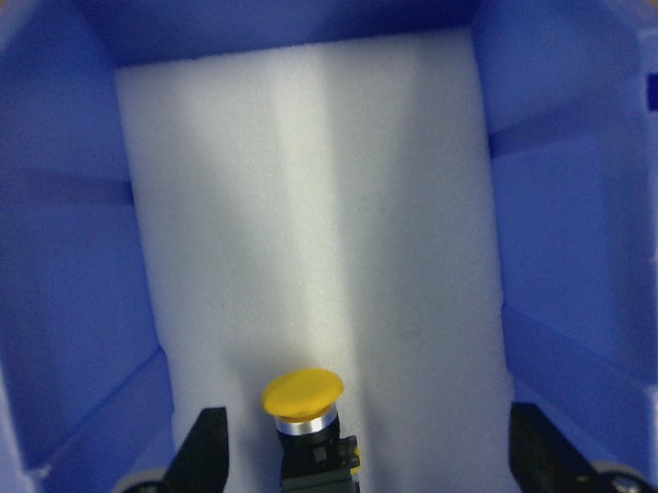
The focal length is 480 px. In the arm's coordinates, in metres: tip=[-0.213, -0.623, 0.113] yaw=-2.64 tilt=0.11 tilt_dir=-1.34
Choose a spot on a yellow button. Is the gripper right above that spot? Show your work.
Yellow button: pixel (301, 395)
Where the gripper would land: (351, 361)
Error right in the image ≈ -0.025 m
Error up in the image ≈ -0.009 m
Image right, in the arm's axes = (cos(yaw), sin(yaw)) = (cos(-2.64), sin(-2.64)) = (-0.877, -0.481)
Image up, in the arm's axes = (-sin(yaw), cos(yaw)) = (0.481, -0.877)
Move = error right × image right + error up × image up = -0.025 × (-0.877, -0.481) + (-0.009) × (0.481, -0.877) = (0.018, 0.020) m
New position = tip + move = (-0.213, -0.623) + (0.018, 0.020) = (-0.195, -0.603) m
Length of the move = √(0.018² + 0.020²) = 0.027 m
Lined up (within 0.02 m)? 0.027 ≥ 0.02, so no
